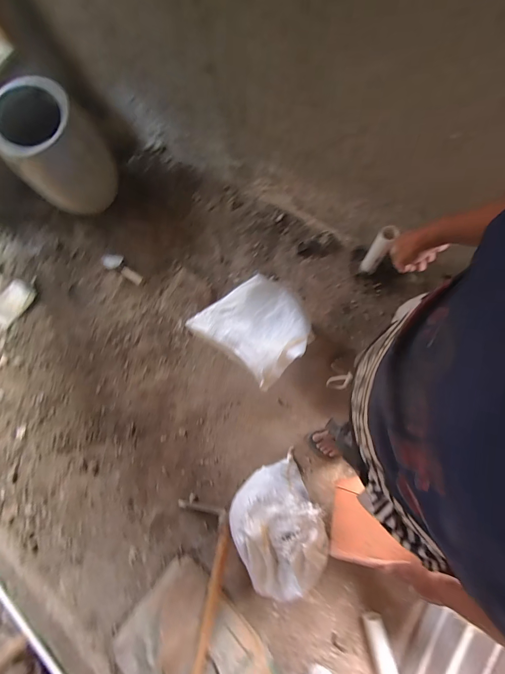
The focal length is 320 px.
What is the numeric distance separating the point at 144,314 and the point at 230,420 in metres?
0.641

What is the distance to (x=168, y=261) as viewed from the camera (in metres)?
1.548

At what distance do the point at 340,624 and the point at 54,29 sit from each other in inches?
93.26

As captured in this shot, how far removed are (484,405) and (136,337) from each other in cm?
144.6

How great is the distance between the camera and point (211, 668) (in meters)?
0.986

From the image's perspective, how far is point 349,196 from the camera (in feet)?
3.801

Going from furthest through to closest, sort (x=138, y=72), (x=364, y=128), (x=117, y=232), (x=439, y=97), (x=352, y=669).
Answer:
(x=117, y=232) > (x=138, y=72) > (x=352, y=669) > (x=364, y=128) > (x=439, y=97)

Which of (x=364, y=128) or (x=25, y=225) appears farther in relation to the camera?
(x=25, y=225)

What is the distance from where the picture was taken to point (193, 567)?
1.174 meters

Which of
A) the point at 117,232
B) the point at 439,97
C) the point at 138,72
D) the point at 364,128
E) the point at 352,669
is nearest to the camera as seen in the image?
the point at 439,97

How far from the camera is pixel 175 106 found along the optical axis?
1216 millimetres

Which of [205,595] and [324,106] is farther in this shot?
[205,595]

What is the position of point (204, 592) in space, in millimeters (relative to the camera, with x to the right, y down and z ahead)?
(-171, 913, 1131)

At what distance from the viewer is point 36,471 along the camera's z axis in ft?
4.174

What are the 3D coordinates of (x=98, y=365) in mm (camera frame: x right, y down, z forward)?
(-692, 126, 1423)

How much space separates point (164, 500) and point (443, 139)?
4.889ft

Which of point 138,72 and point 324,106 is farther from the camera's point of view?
point 138,72

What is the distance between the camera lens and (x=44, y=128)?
1.246 meters

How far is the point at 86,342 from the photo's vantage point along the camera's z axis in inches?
56.94

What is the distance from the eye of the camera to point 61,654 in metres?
1.046

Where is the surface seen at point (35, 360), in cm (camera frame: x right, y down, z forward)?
(-95.6, 10.3, 139.4)

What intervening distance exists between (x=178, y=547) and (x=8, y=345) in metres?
1.120

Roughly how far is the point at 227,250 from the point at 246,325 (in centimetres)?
59.8
